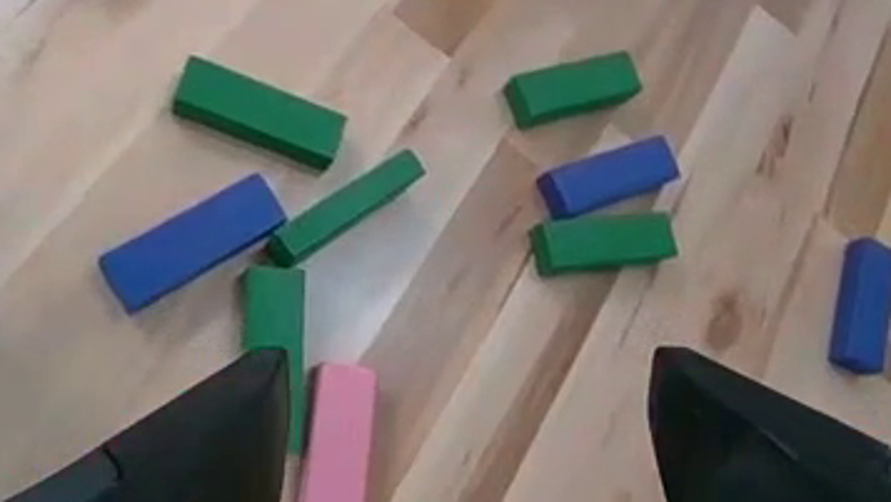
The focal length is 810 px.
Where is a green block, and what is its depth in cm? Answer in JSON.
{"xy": [263, 116], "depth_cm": 35.6}
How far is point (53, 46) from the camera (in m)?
0.348
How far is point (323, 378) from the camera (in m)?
0.333
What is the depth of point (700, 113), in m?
0.457
